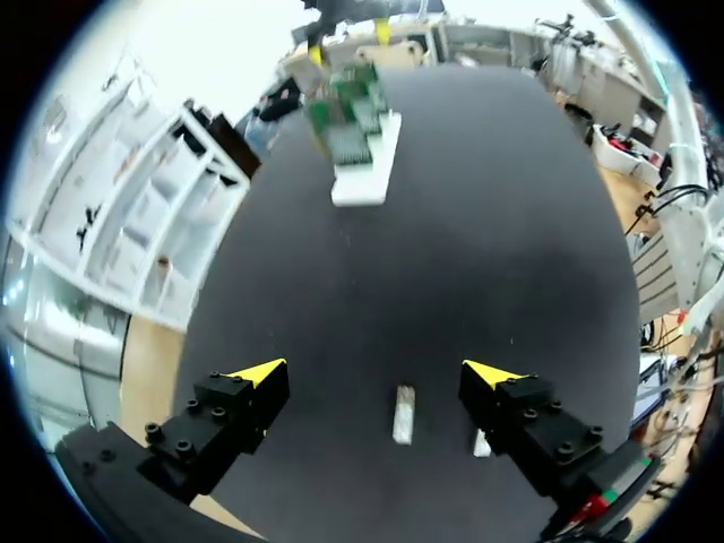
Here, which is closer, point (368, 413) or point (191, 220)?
point (368, 413)

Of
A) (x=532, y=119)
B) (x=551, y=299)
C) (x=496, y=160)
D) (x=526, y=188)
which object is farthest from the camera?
(x=532, y=119)

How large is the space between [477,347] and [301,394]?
19.5cm

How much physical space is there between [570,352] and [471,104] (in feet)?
1.596

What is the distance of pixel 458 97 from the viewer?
396mm

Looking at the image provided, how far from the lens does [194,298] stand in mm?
1225

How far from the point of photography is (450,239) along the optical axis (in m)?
0.266

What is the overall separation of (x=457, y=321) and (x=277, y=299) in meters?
0.222

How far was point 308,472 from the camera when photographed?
193mm

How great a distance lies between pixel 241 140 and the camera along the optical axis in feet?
5.014

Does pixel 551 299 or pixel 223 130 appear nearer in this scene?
pixel 551 299

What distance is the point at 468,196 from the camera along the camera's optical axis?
284 millimetres

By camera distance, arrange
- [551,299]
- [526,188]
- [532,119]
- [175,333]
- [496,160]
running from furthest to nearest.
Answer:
[175,333]
[532,119]
[496,160]
[526,188]
[551,299]

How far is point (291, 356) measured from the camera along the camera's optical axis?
0.257 meters

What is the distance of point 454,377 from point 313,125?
0.324m

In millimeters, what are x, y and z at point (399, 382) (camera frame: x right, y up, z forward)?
(26, -104, 217)

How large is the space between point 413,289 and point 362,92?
0.894ft

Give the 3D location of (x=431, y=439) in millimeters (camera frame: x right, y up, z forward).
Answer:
(56, -156, 185)

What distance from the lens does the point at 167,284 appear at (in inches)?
40.27

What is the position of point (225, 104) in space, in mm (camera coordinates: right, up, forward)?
(-1426, 1667, 1513)

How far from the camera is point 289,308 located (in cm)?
28.5

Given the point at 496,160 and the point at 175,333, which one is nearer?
the point at 496,160

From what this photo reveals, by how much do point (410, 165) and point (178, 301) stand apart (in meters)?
1.528
